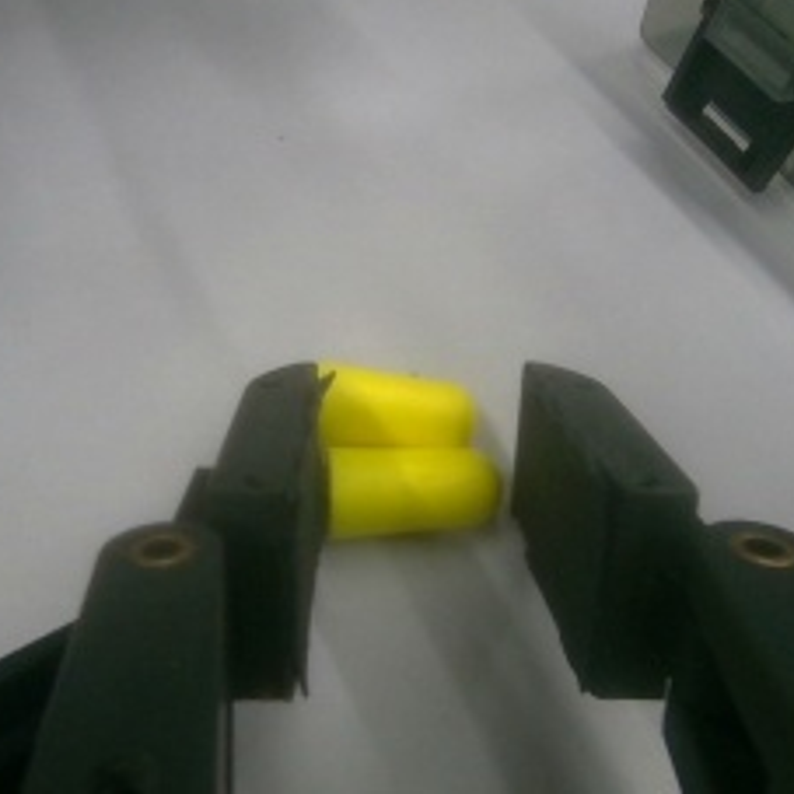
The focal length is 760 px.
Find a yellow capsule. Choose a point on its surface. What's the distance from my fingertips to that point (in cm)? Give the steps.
Where the fingertips would meet: at (412, 433), depth ≈ 11.2 cm
Yellow capsule: at (428, 487), depth ≈ 10.2 cm
Forward = object depth − fingertip depth = 10.2 − 11.2 = -1.0 cm
Right of the fingertips ≈ 0.1 cm
Down from the fingertips ≈ 0.7 cm
Straight-line distance = √(forward² + right² + down²) = √((-1.0)² + 0.1² + 0.7²) = 1.2 cm
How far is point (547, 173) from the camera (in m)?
0.146
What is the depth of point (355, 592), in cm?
10.5
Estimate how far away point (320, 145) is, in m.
0.151
